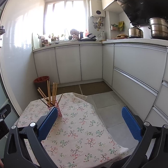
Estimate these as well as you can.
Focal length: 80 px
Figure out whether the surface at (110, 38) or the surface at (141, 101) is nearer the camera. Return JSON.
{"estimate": "surface at (141, 101)"}
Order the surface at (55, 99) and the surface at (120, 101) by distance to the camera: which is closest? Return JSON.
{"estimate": "surface at (55, 99)"}
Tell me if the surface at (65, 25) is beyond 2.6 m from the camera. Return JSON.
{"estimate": false}
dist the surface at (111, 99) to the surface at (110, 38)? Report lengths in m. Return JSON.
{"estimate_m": 1.248}
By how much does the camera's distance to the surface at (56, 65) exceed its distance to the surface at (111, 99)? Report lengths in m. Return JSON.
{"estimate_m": 0.219}
